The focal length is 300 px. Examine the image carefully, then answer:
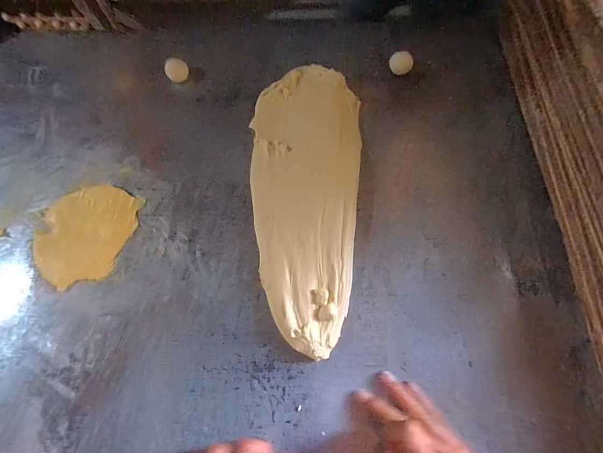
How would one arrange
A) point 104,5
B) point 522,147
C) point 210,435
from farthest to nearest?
point 104,5 > point 522,147 > point 210,435

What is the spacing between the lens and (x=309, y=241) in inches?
13.79

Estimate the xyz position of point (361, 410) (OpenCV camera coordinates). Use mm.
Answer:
(60, 185, 306)

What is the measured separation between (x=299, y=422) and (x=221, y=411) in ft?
0.27

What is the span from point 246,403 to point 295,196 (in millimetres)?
232

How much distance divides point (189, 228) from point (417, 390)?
0.31 m

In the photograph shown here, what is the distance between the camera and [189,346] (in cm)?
33.5

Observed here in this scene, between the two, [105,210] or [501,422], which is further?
[105,210]

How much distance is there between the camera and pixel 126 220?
376 millimetres

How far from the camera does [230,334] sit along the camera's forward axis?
0.34m

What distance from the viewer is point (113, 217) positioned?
0.37 m

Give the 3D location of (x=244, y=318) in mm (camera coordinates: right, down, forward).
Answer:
(-65, 104, 344)

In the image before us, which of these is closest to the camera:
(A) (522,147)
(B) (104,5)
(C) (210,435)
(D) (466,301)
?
(C) (210,435)

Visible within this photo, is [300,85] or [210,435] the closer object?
[210,435]

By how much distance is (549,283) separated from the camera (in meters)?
0.35

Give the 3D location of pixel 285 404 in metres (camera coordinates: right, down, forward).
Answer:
(-0.017, 0.186, 0.318)

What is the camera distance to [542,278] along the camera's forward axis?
0.35 m

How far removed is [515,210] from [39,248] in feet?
1.89

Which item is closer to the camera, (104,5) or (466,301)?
(466,301)

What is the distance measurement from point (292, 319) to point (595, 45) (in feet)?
1.42

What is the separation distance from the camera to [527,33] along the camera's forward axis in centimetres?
39.5

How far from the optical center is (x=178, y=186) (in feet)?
1.30
